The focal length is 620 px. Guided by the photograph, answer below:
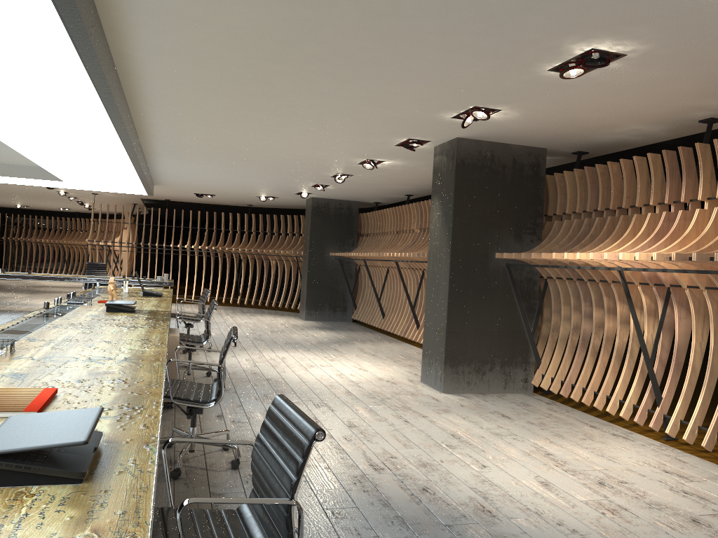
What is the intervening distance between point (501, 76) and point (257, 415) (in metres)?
3.37

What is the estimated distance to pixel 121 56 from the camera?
4.61 meters

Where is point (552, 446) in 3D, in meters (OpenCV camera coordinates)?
(1.51, 1.48, 4.87)

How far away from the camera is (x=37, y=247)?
27131mm

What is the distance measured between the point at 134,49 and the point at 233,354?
4930 millimetres

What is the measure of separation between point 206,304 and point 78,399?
15.0m

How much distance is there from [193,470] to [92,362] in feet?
3.51

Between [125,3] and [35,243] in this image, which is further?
[35,243]

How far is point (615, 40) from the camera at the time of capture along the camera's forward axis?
3.74m

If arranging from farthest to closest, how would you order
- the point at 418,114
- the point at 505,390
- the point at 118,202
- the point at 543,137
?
1. the point at 118,202
2. the point at 505,390
3. the point at 543,137
4. the point at 418,114

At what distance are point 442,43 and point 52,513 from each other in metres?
3.45

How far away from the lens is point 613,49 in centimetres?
389

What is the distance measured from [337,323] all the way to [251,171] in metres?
4.59

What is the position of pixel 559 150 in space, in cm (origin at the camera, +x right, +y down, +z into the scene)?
(231, -124, 716)

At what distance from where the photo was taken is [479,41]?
12.8ft

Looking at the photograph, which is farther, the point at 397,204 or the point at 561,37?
the point at 397,204

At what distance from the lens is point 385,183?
10856mm

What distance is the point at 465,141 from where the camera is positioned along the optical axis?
6764 mm

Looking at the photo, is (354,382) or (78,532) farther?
(354,382)

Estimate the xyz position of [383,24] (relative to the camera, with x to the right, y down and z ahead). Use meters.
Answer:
(0.14, -1.40, 3.70)

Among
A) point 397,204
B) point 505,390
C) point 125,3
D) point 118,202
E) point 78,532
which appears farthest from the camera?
point 118,202

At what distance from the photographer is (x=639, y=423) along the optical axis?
543cm

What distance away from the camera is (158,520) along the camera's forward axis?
1990 mm
